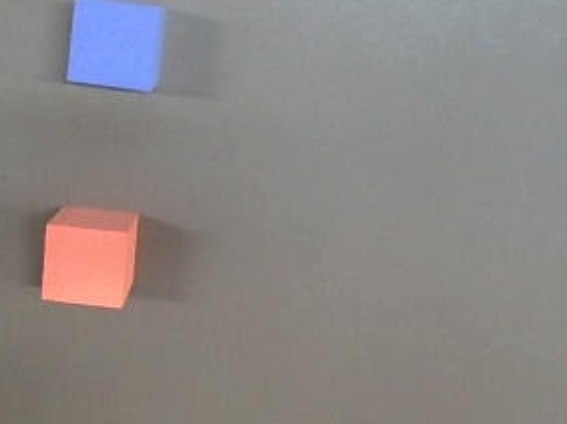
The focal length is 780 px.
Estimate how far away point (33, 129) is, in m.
0.627
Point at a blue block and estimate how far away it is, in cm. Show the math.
Position in the image: (117, 37)
Edges: (72, 38), (161, 50)
Apparent span = √((161 − 72)² + (50 − 38)²) = 90 px
Physical span ≈ 6.4 cm
Depth = focal length × physical span ÷ apparent span = 780 × 6.4 ÷ 90 = 55.5 cm
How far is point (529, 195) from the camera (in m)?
0.624
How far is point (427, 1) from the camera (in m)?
0.595
